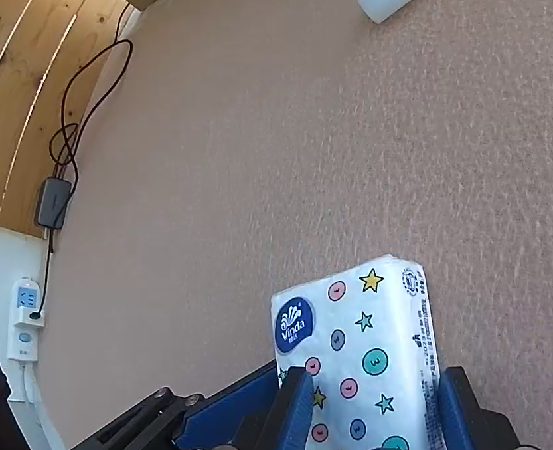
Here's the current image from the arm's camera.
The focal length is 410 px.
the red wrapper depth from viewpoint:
red wrapper not visible
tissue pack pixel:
(372, 343)
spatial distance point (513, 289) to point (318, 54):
0.147m
